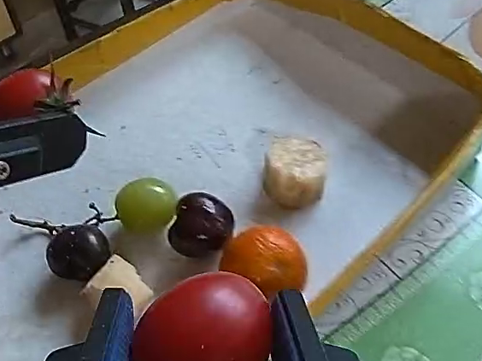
**In a horizontally flipped print of this photo, which half, right or left, should you tell a friend to check for the green grape at (146, 203)?**
Right

**Which way should I push the orange at (265, 253) to get it closer to the green grape at (146, 203): right or left, from the camera's view?**
Left

